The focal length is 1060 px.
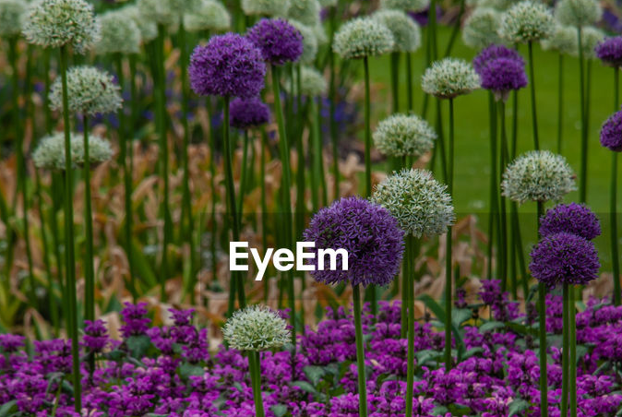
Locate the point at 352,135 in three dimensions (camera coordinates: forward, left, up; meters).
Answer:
(7.81, -0.30, 0.54)

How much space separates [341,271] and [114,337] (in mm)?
2505

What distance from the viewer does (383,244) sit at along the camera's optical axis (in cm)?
200

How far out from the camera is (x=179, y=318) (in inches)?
131

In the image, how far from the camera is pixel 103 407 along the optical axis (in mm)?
3148

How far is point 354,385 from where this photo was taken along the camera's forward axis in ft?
10.5

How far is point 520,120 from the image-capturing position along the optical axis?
827cm

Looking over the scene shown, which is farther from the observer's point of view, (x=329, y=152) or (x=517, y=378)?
(x=329, y=152)

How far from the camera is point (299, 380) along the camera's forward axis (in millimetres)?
3201

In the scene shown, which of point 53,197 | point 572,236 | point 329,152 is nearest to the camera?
point 572,236

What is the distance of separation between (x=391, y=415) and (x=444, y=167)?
46.7 inches

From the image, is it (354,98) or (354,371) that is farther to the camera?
(354,98)

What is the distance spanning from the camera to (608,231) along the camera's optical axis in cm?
562

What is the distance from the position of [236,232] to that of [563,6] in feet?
5.45

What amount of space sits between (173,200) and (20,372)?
2.41 metres

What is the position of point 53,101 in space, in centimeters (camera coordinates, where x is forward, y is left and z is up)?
(351, 83, 34)

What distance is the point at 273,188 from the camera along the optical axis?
5.69 meters

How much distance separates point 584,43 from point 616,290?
1.16 meters

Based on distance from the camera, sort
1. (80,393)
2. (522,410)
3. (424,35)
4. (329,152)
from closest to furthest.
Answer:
(522,410) < (80,393) < (329,152) < (424,35)

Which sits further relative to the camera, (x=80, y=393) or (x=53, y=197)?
(x=53, y=197)

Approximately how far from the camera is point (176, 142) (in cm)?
531

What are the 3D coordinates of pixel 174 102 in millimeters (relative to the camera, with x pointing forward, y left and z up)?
(7354, 923, 717)

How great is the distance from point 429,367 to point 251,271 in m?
1.47
